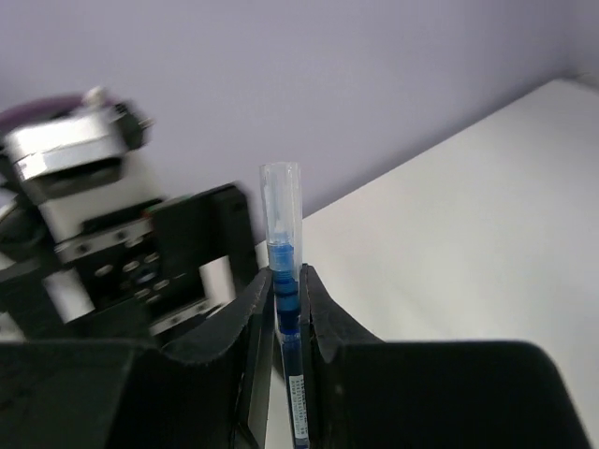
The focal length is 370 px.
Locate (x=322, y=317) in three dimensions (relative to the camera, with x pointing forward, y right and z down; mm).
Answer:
(93, 5, 23)

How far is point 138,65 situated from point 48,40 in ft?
0.37

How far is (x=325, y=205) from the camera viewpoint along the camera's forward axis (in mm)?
757

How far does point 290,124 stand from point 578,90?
501mm

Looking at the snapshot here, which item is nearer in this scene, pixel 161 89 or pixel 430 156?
pixel 161 89

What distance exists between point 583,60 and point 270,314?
0.83m

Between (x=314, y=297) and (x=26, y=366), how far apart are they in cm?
8.1

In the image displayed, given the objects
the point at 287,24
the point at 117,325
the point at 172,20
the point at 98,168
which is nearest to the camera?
the point at 98,168

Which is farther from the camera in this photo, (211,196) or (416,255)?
(416,255)

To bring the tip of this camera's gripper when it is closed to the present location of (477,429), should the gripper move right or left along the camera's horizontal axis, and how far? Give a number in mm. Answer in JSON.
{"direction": "right", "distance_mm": 20}

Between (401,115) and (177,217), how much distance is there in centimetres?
56.2

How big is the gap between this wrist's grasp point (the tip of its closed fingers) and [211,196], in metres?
0.10

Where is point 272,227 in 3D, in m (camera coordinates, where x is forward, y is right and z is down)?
(0.143, -0.011, 0.000)

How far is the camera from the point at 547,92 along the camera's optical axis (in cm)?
66.5

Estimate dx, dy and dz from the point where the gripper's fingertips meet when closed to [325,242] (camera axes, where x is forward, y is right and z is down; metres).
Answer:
(0.509, 0.047, 0.008)

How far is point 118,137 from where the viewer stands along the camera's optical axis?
0.580 ft

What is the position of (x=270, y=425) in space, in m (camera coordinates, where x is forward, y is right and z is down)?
(0.464, -0.038, 0.250)

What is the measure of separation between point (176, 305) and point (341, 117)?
50.3 centimetres

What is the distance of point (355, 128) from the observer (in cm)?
67.3

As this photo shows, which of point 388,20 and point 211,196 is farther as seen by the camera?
point 388,20

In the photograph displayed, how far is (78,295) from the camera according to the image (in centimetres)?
19.3

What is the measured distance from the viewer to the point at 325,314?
95mm

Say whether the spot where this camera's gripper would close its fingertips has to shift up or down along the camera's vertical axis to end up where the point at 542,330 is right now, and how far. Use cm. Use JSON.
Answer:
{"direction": "down", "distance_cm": 9.3}

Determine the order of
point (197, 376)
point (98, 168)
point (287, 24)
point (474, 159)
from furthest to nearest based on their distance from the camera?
point (474, 159), point (287, 24), point (98, 168), point (197, 376)

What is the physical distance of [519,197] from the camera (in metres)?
0.53

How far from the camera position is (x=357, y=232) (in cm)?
63.9

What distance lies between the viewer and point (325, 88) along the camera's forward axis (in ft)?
2.03
